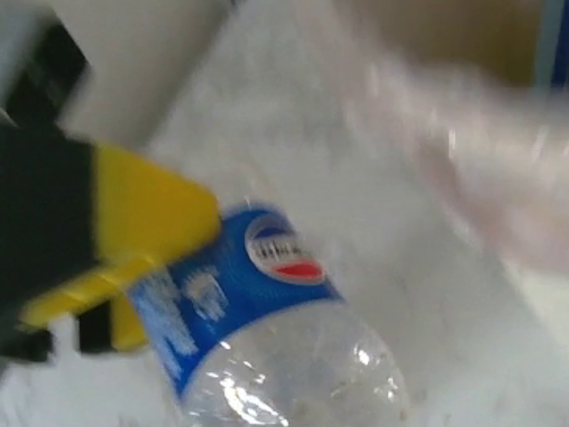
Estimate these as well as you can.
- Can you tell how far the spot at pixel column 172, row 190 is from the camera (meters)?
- 0.180 meters
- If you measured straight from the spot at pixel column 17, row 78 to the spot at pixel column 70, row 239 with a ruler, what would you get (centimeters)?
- 9.1 centimeters
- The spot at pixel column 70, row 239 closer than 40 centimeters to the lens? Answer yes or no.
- Yes
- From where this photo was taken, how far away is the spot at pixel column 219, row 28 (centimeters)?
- 93.1 centimeters
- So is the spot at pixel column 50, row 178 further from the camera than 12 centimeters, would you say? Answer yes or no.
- Yes
